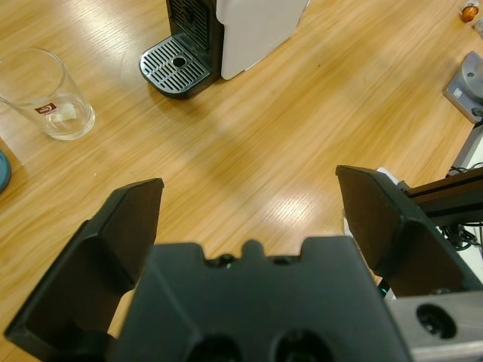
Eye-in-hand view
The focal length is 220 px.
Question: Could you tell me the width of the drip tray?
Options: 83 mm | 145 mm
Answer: 83 mm

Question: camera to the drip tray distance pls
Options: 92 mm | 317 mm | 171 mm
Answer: 317 mm

